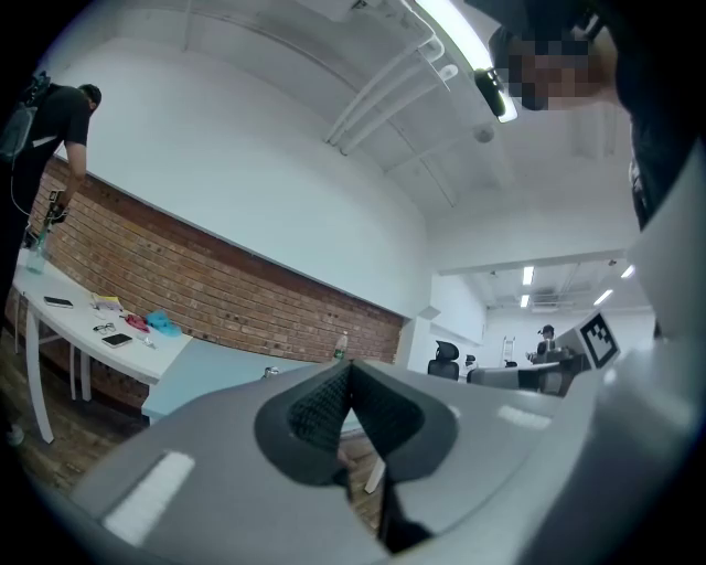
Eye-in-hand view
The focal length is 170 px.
1. Would you say point (436, 168) sits under 2.9 m away from the camera? Reply YES or NO.
YES
2. Answer this for the image: point (466, 320) closer to the camera than point (224, 158)? Reply YES or NO.
NO
3. For this image, determine the depth of point (431, 280). In m, please. Leave out the unit.
1.96
4. Give the 3D distance separating point (267, 266) and point (370, 142). In m, please. Leave out the unit.
1.71
